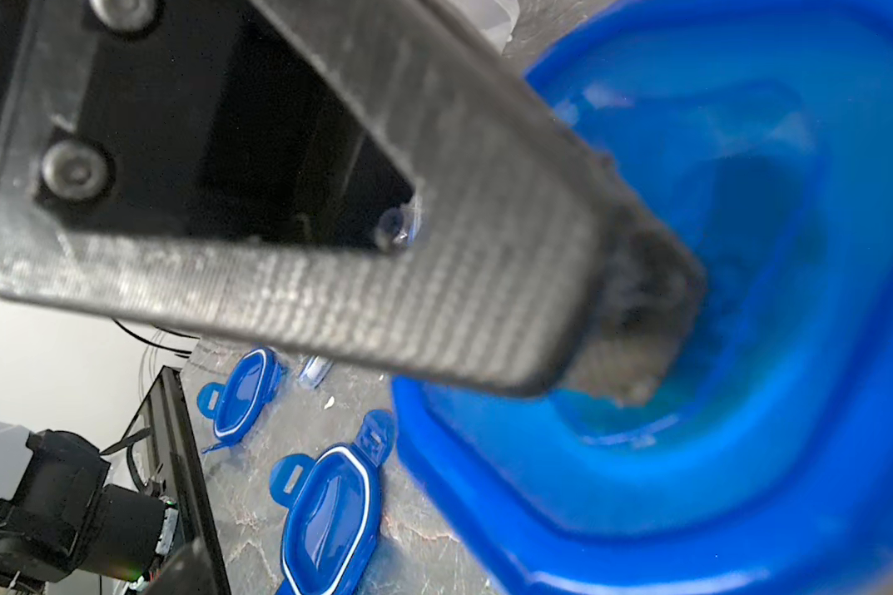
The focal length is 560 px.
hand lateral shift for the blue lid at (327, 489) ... 4 centimeters left
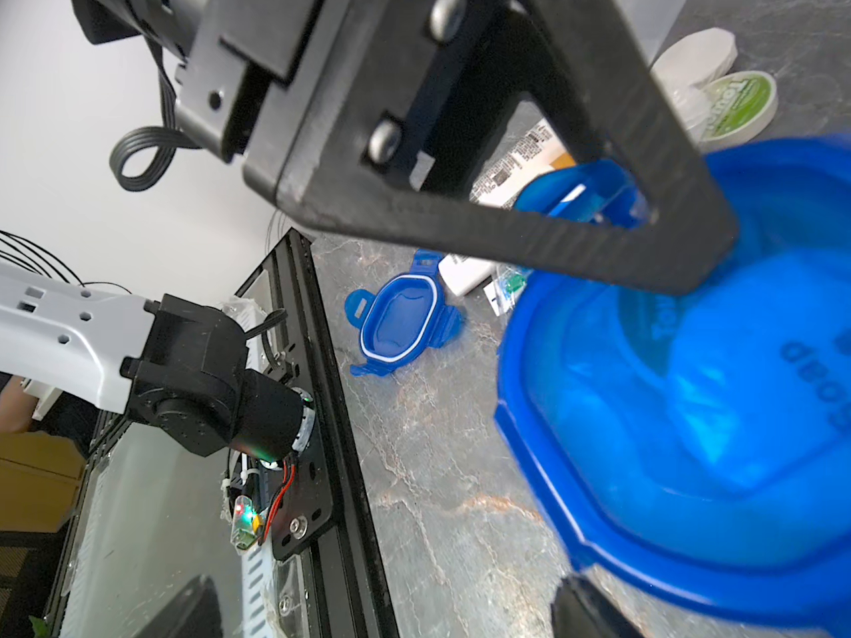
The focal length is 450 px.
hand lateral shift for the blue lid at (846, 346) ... 8 centimeters right
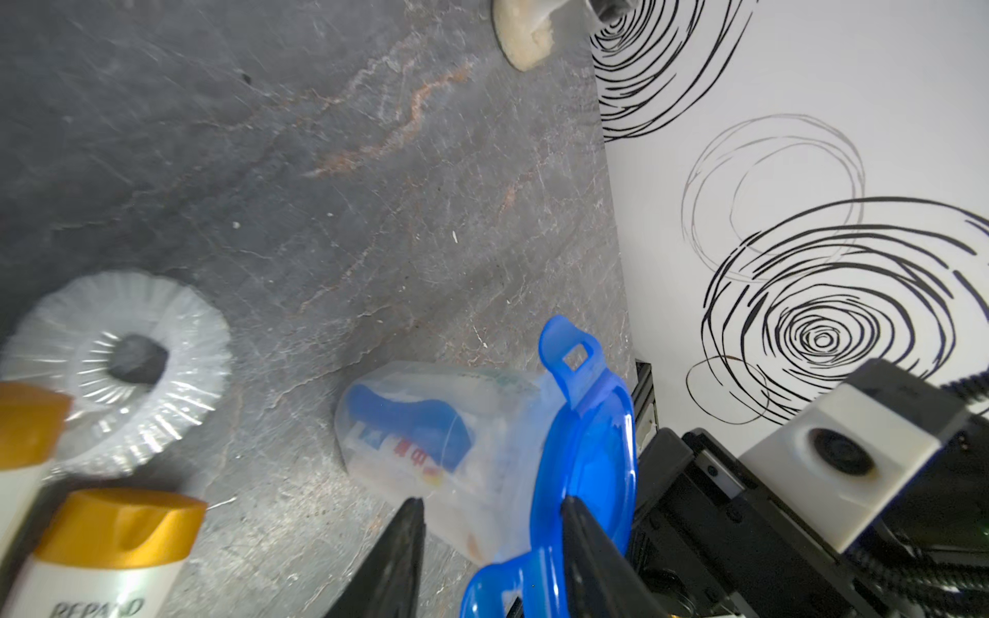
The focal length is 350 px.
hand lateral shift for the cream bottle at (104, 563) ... 14 centimeters left
